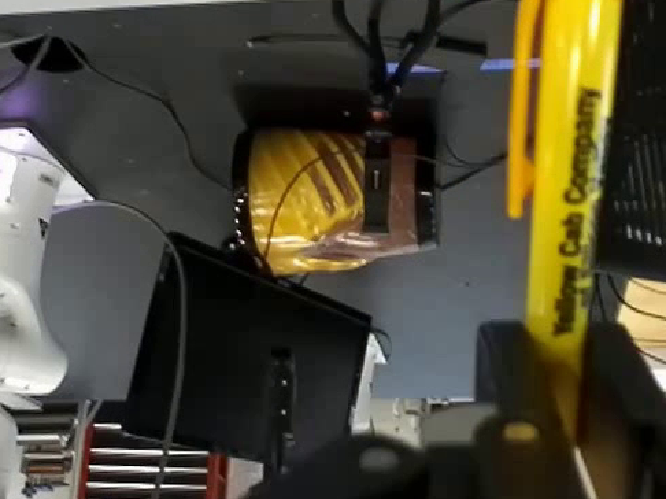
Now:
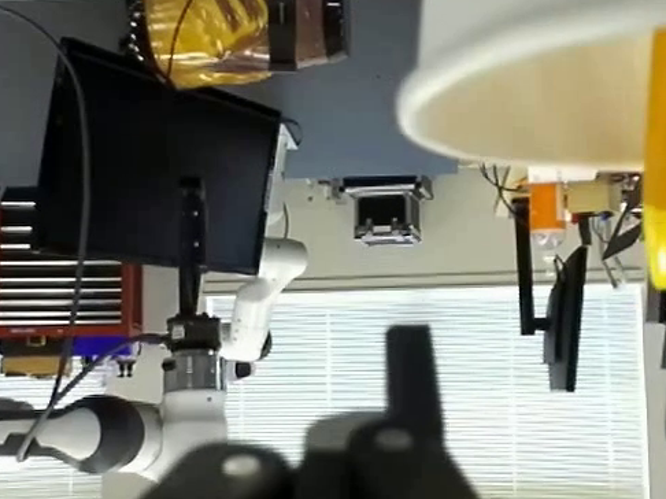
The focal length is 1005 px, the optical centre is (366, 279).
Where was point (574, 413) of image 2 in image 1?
out of view
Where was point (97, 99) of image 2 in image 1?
[197, 289]
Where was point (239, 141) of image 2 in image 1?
[330, 333]
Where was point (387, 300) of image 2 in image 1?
out of view
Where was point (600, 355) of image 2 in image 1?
out of view
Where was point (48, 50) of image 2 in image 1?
[155, 249]
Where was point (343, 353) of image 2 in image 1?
out of view
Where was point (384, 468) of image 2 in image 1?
on the gripper
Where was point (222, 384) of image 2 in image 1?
out of view
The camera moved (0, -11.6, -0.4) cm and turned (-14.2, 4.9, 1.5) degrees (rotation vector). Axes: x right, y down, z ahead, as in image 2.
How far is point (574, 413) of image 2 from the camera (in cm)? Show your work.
In image 1: out of view, so can't triangulate
Estimated depth ≈ 540.8 cm
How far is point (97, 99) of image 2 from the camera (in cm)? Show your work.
In image 1: (197, 289)
Lens distortion: small
With the camera's turn undone = (197, 289) rotated by (14.2, -4.9, -1.5) degrees = (97, 39)
Shift in y = 39 - 99 = -60 px
Pixels from centre = 39 - 279 = -240 px
Depth = (focal length * move down - pixels from centre * move ahead) / shift = (1005 * (-11.6) - (-240) * (-0.4)) / (-60) = (-11658 - 96) / (-60) = -11754 / (-60) = 195.9 cm
